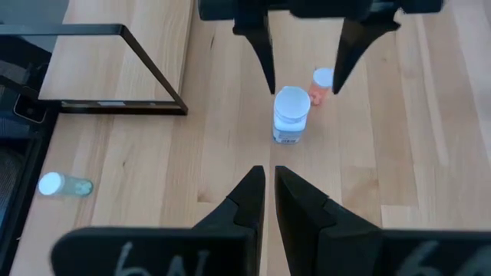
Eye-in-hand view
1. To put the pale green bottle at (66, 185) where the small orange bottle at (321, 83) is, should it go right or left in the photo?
right
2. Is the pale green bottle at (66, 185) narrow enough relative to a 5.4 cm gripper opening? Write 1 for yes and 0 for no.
1
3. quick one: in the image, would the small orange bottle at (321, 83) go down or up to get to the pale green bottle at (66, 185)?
down
